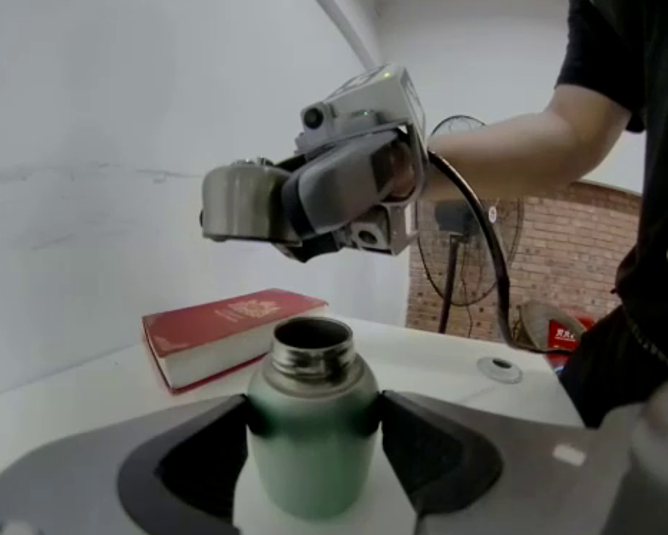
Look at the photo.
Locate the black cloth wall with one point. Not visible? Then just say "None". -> None
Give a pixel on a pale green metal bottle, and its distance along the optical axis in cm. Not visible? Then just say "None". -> [308, 438], 8.3 cm
